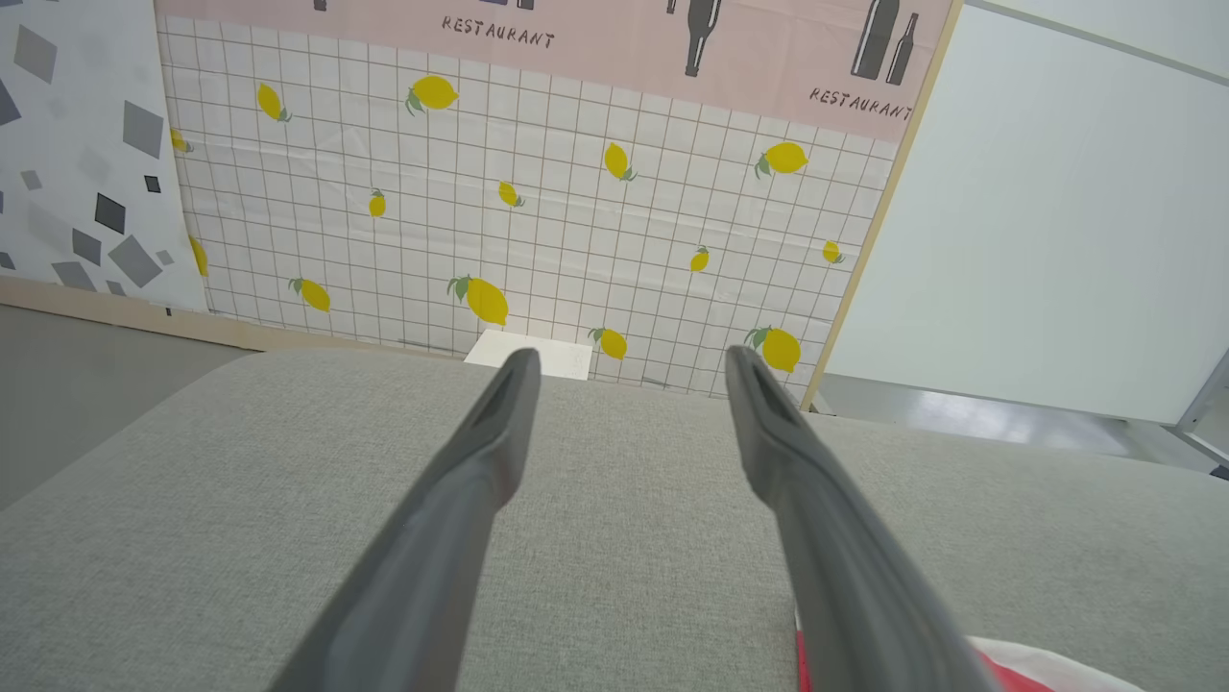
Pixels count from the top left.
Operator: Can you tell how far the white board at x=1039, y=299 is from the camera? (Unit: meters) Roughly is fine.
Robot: About 1.07m from the camera.
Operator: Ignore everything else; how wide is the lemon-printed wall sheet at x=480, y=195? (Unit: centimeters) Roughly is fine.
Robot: 46cm or so.
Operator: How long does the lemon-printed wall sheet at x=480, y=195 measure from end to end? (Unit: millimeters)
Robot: I'd say 1234mm.
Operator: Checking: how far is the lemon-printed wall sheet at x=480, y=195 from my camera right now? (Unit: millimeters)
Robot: It's 821mm away.
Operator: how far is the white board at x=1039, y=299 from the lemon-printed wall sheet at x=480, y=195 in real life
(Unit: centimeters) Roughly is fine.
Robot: Looks like 127cm.
